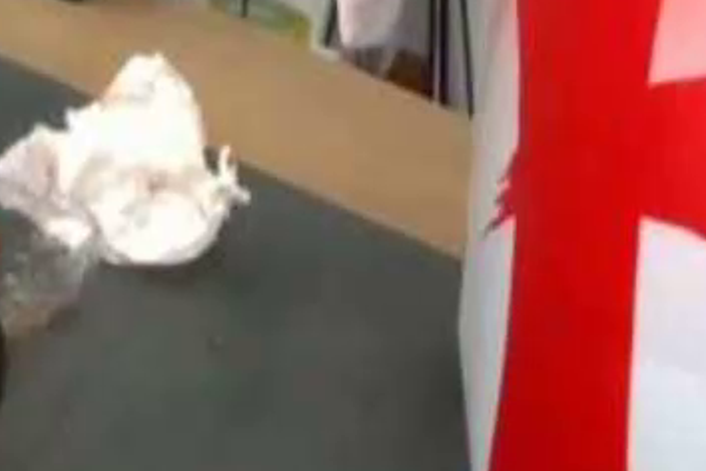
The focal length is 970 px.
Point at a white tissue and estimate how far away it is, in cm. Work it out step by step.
Location: (122, 176)
Opposite edges: (58, 235), (203, 129)
Apparent size = √((203 - 58)² + (235 - 129)²) = 180 px
Real size ≈ 7.8 cm
Distance from the camera = focal length · real size / apparent size = 970 · 7.8 / 180 = 42.0 cm
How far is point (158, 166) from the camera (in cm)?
44.1
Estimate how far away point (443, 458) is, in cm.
40.3
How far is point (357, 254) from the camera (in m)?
0.518
